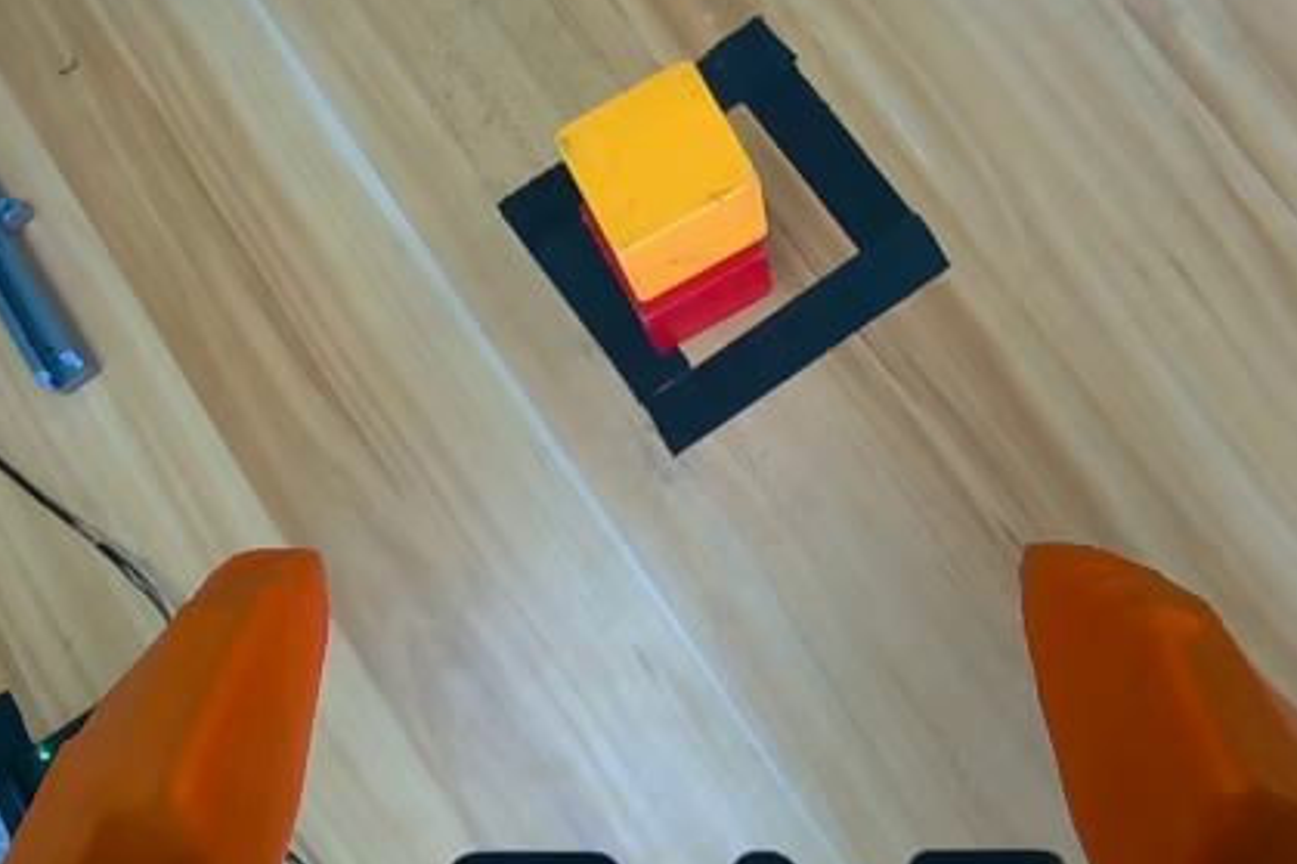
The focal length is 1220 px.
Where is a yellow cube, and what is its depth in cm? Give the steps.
Position in the image: (667, 178)
Opposite edges: (622, 96), (711, 266)
Span in the image = √((711 − 622)² + (266 − 96)²) = 192 px
Real span ≈ 5.0 cm
Depth = focal length × real span ÷ span in the image = 1220 × 5.0 ÷ 192 = 31.8 cm
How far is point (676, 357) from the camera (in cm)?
37.9
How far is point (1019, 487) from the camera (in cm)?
35.9
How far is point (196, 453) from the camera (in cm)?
40.1
